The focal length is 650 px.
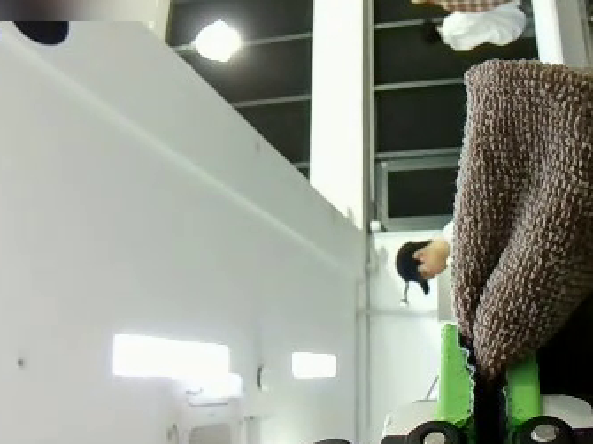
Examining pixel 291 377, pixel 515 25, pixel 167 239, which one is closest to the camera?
pixel 167 239

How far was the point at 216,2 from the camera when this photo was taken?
675.8 centimetres

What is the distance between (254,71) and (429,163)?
2.037m

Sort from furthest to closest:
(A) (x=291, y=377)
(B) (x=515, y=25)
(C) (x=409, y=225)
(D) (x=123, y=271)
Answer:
1. (C) (x=409, y=225)
2. (B) (x=515, y=25)
3. (A) (x=291, y=377)
4. (D) (x=123, y=271)

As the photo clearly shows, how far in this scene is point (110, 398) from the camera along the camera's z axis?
2.472 m

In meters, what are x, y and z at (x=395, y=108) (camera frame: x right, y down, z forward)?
(1.029, -1.181, 6.615)

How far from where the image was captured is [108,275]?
8.419 ft

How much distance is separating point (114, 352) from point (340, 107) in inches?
170.00

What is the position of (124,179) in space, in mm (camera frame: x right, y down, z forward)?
(-746, -176, 2734)

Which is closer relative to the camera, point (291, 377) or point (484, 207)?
point (484, 207)

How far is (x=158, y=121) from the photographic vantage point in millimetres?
3008

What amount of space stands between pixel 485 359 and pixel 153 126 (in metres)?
2.970

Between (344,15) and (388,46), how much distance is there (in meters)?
0.588

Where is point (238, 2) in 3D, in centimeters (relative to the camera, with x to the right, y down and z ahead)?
(-66.4, -235.9, 670.4)

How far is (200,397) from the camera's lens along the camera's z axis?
3133 millimetres

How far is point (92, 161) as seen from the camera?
2.515 meters

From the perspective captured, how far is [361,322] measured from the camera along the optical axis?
5.960 metres

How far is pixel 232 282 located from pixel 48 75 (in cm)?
173.6

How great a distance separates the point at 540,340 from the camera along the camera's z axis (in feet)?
0.378

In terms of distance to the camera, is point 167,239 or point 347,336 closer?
point 167,239

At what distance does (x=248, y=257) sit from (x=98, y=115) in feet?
5.092

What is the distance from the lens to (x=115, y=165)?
267.0cm

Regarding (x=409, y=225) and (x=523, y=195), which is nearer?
(x=523, y=195)
